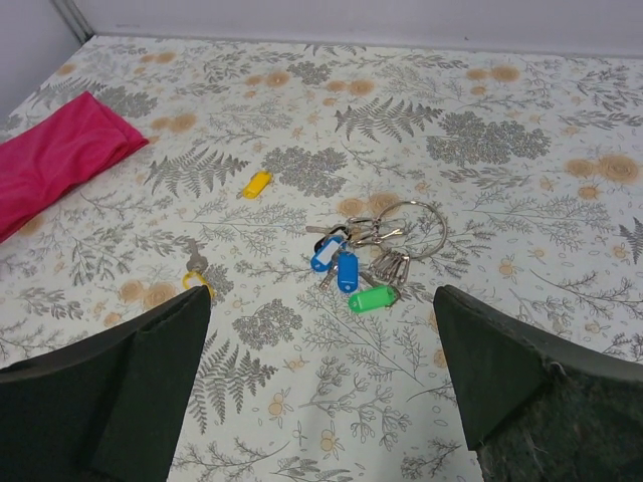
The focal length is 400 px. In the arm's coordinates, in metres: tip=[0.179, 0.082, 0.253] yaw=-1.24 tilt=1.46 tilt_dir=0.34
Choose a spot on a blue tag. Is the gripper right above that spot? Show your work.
Blue tag: pixel (347, 261)
Going straight down, the gripper lands at: (368, 416)
Error right in the picture: about -0.013 m
Error up in the picture: about 0.159 m
Picture right, in the arm's axes = (cos(yaw), sin(yaw)) = (cos(-1.24), sin(-1.24)) = (0.325, -0.946)
Picture up, in the arm's axes = (-sin(yaw), cos(yaw)) = (0.946, 0.325)
Move = error right * picture right + error up * picture up = -0.013 * (0.325, -0.946) + 0.159 * (0.946, 0.325) = (0.146, 0.064) m
New position = tip + move = (0.179, 0.082) + (0.146, 0.064) = (0.325, 0.146) m
Length of the move = sqrt(0.146^2 + 0.064^2) = 0.159 m
Lined up (within 0.02 m)? 0.159 >= 0.02, so no
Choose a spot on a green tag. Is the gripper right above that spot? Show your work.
Green tag: pixel (380, 296)
Going straight down, the gripper lands at: (368, 416)
Error right in the picture: about 0.020 m
Error up in the picture: about 0.116 m
Picture right, in the arm's axes = (cos(yaw), sin(yaw)) = (cos(-1.24), sin(-1.24)) = (0.325, -0.946)
Picture up, in the arm's axes = (-sin(yaw), cos(yaw)) = (0.946, 0.325)
Move = error right * picture right + error up * picture up = 0.020 * (0.325, -0.946) + 0.116 * (0.946, 0.325) = (0.116, 0.019) m
New position = tip + move = (0.179, 0.082) + (0.116, 0.019) = (0.295, 0.101) m
Length of the move = sqrt(0.116^2 + 0.019^2) = 0.118 m
Lined up (within 0.02 m)? 0.118 >= 0.02, so no
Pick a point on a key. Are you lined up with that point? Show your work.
Key: pixel (197, 263)
Going straight down, the gripper lands at: (368, 416)
Error right in the picture: about -0.194 m
Error up in the picture: about 0.177 m
Picture right, in the arm's axes = (cos(yaw), sin(yaw)) = (cos(-1.24), sin(-1.24)) = (0.325, -0.946)
Picture up, in the arm's axes = (-sin(yaw), cos(yaw)) = (0.946, 0.325)
Move = error right * picture right + error up * picture up = -0.194 * (0.325, -0.946) + 0.177 * (0.946, 0.325) = (0.104, 0.241) m
New position = tip + move = (0.179, 0.082) + (0.104, 0.241) = (0.283, 0.323) m
Length of the move = sqrt(0.104^2 + 0.241^2) = 0.262 m
Lined up (within 0.02 m)? 0.262 >= 0.02, so no
